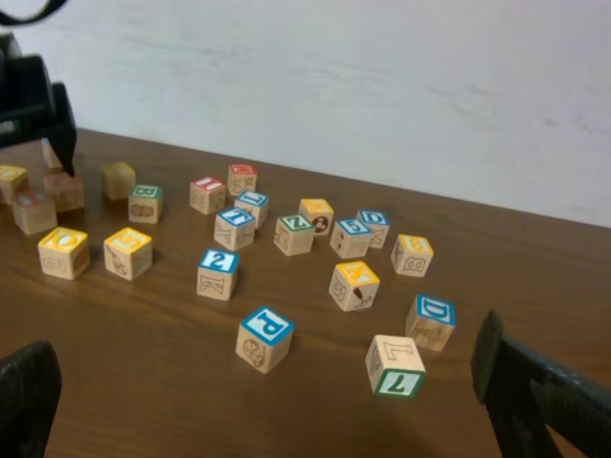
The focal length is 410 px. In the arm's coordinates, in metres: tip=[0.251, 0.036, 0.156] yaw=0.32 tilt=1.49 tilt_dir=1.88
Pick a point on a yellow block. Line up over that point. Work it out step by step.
Yellow block: at (65, 239)
Spot straight below the gripper: below the image
Offset right in the image ≈ -0.157 m
Offset up in the image ≈ 0.232 m
Image right, in the arm's axes = (cos(yaw), sin(yaw)) = (cos(0.32), sin(0.32)) = (0.949, 0.315)
Image up, in the arm's axes = (-sin(yaw), cos(yaw)) = (-0.315, 0.949)
Move = offset right × image right + offset up × image up = -0.157 × (0.949, 0.315) + 0.232 × (-0.315, 0.949) = (-0.222, 0.171) m
Goal = tip + move = (0.251, 0.036) + (-0.222, 0.171) = (0.029, 0.207) m
Distance to move = √((-0.222)² + 0.171²) = 0.280 m
Lined up before moving (within 0.02 m)? 0.280 ≥ 0.02, so no
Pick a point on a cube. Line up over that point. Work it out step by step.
Cube: at (357, 281)
Spot straight below the gripper: below the image
Offset right in the image ≈ 0.095 m
Offset up in the image ≈ 0.226 m
Image right, in the arm's axes = (cos(yaw), sin(yaw)) = (cos(0.32), sin(0.32)) = (0.949, 0.315)
Image up, in the arm's axes = (-sin(yaw), cos(yaw)) = (-0.315, 0.949)
Move = offset right × image right + offset up × image up = 0.095 × (0.949, 0.315) + 0.226 × (-0.315, 0.949) = (0.019, 0.244) m
Goal = tip + move = (0.251, 0.036) + (0.019, 0.244) = (0.270, 0.280) m
Distance to move = √(0.019² + 0.244²) = 0.245 m
Lined up before moving (within 0.02 m)? 0.245 ≥ 0.02, so no
